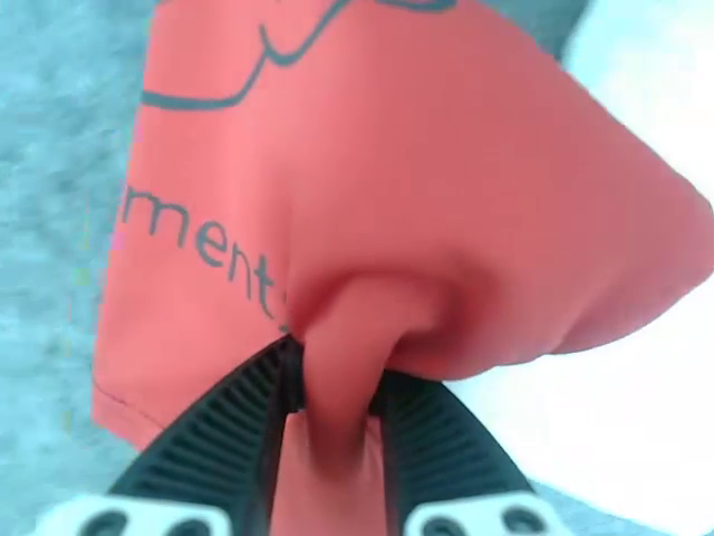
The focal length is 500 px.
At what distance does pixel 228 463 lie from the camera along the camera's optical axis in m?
0.087

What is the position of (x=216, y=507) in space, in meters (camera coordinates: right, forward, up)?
(-0.023, 0.078, -0.037)

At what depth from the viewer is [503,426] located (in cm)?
19.6

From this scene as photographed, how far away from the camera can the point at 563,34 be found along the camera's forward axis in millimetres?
161

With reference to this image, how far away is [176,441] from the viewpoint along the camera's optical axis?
3.57 inches

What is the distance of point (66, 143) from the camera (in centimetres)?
17.2

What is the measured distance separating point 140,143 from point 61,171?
0.033 meters

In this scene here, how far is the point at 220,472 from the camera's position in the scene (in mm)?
85

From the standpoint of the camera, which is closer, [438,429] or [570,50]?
[438,429]

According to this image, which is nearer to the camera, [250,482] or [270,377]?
[250,482]

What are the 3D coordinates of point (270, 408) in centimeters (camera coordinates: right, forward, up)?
(-2.0, 10.2, -2.8)

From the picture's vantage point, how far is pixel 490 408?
194 millimetres

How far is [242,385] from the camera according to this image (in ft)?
0.351

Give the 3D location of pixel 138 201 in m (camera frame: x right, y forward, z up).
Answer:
(-0.075, 0.166, 0.022)

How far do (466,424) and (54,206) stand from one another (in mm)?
161

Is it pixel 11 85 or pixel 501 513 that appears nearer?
pixel 501 513

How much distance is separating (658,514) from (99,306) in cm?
23.3

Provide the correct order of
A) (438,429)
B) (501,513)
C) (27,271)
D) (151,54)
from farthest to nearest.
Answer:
(27,271)
(151,54)
(438,429)
(501,513)

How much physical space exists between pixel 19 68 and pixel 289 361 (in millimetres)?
138

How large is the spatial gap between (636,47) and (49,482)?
0.899 feet

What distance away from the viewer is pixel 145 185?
0.536 ft

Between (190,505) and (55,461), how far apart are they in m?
0.169

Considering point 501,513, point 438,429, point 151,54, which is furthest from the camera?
point 151,54
